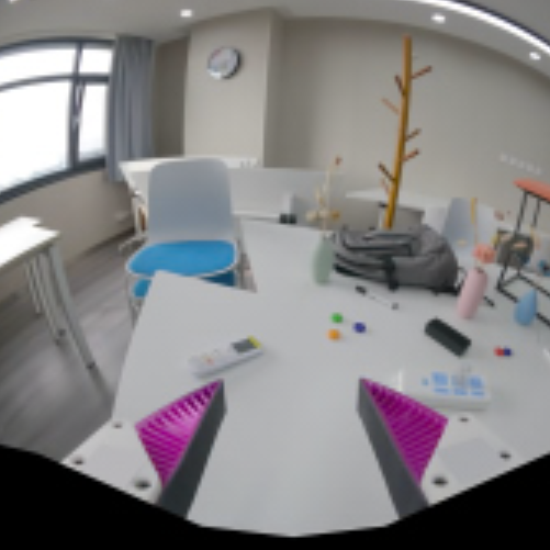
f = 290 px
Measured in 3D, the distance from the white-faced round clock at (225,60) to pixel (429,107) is 2.04 meters.
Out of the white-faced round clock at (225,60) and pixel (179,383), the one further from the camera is the white-faced round clock at (225,60).
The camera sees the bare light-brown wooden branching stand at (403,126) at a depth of 1.18 meters.
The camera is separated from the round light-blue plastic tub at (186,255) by 1.18 meters.
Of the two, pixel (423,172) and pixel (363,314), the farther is pixel (423,172).
